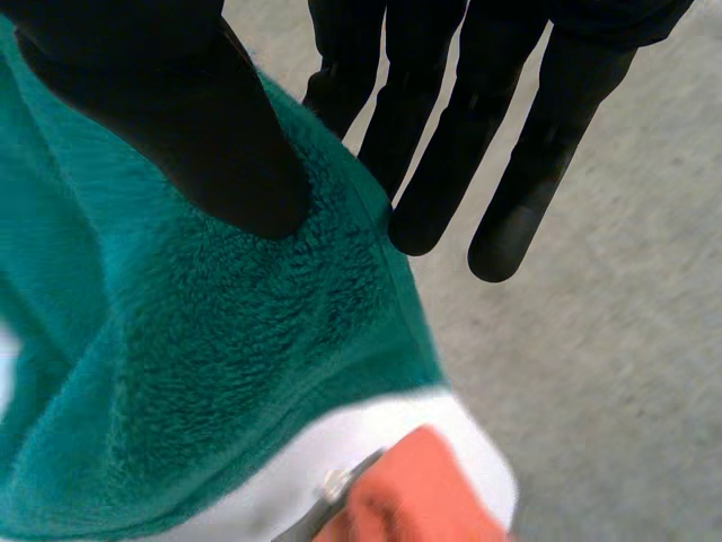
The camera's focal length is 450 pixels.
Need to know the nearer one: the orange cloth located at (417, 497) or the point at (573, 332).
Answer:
The orange cloth located at (417, 497).
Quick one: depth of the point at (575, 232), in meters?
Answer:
0.613m.
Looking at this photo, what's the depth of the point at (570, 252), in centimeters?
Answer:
62.0cm.
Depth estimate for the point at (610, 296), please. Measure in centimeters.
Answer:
60.4cm.
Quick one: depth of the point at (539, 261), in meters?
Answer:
0.640m.
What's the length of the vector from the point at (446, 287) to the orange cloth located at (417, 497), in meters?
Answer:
0.427m.
